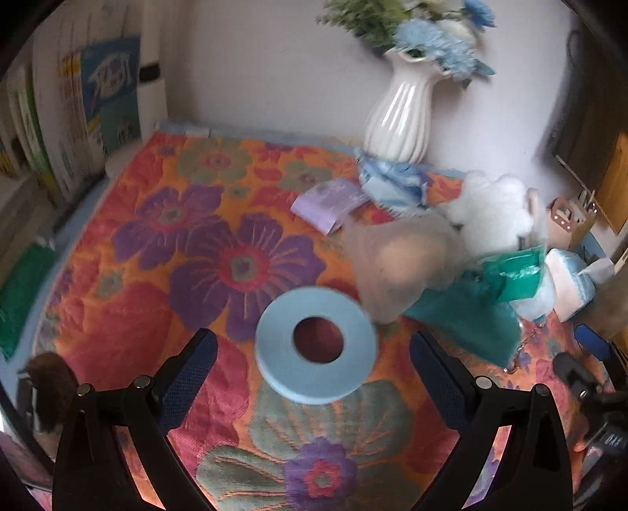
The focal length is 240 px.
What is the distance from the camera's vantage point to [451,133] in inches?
13.85

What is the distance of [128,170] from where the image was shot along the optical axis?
0.216 m

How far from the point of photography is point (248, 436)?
99mm

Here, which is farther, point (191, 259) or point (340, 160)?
point (340, 160)

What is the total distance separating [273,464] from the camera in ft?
0.299

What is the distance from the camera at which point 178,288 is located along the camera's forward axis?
0.490 ft

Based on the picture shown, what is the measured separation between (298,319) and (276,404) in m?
0.050

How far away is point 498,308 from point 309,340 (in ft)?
0.522

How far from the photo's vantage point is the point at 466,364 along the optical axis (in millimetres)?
140

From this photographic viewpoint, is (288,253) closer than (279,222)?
Yes

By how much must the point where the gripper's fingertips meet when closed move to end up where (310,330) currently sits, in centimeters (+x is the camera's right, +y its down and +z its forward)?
(0.0, 0.6, 1.1)

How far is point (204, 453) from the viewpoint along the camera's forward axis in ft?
0.285

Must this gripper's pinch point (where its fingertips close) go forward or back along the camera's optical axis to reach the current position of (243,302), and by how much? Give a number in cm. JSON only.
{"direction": "forward", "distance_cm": 2.2}

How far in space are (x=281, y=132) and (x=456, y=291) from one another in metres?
0.344

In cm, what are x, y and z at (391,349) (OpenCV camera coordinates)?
(5.3, 5.7, 14.5)

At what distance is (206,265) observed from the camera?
0.544ft

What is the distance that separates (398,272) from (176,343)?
0.493 ft

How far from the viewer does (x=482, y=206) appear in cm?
15.7

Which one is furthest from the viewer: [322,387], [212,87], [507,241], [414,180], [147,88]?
[212,87]

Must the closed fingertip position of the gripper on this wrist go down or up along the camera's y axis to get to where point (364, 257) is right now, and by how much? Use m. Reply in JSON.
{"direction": "up", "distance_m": 0.039}

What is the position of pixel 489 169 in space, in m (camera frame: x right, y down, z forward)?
(0.398, -0.209, 0.398)

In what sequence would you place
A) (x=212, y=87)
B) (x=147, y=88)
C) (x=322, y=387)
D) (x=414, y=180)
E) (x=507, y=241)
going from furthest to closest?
(x=212, y=87) → (x=147, y=88) → (x=414, y=180) → (x=507, y=241) → (x=322, y=387)

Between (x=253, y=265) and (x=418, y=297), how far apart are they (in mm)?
120

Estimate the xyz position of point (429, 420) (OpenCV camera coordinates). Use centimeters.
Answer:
(7.4, 9.8, 11.4)

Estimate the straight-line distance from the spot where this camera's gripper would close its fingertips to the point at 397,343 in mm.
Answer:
64

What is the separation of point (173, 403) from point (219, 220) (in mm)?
163
